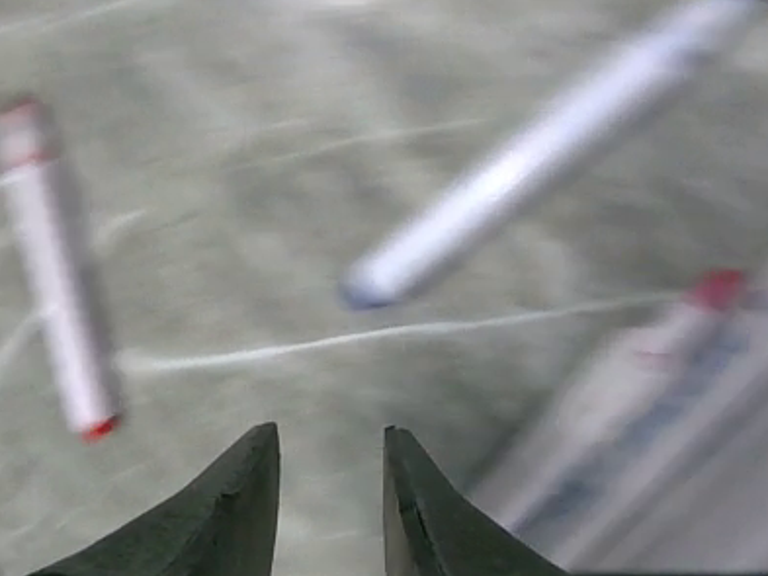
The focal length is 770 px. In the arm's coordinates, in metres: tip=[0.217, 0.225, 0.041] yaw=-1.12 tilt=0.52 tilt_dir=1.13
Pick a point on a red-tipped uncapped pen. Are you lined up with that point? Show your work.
Red-tipped uncapped pen: pixel (51, 266)
Where the gripper would land: (373, 379)
Error right in the picture ~ -0.083 m
Error up in the picture ~ 0.018 m
Picture right, in the arm's axes = (cos(yaw), sin(yaw)) = (cos(-1.12), sin(-1.12)) = (0.436, -0.900)
Picture up, in the arm's axes = (-sin(yaw), cos(yaw)) = (0.900, 0.436)
Move = error right * picture right + error up * picture up = -0.083 * (0.436, -0.900) + 0.018 * (0.900, 0.436) = (-0.020, 0.083) m
Goal = tip + move = (0.217, 0.225) + (-0.020, 0.083) = (0.197, 0.308) m
Length of the move = sqrt((-0.020)**2 + 0.083**2) = 0.085 m
Lined up (within 0.02 m)? 0.085 >= 0.02, so no
